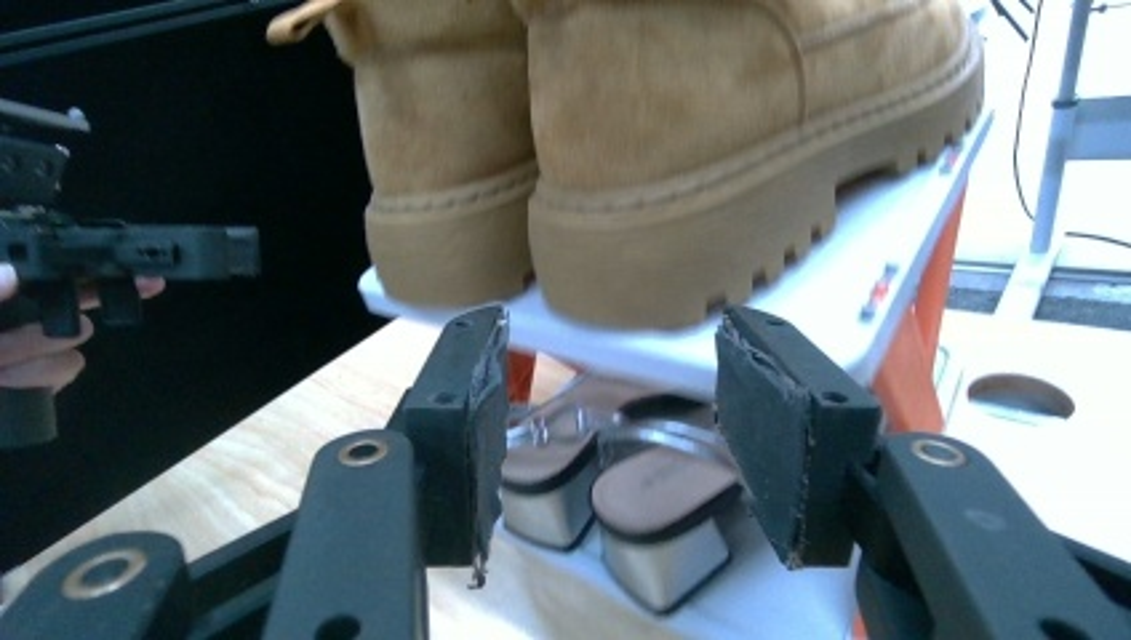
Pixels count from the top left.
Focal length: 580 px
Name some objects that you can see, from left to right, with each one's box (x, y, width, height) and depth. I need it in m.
1. tan suede boot: [267, 0, 269, 307], 0.217 m
2. tan suede boot: [515, 0, 467, 328], 0.179 m
3. brown and silver shoe: [592, 445, 150, 168], 0.259 m

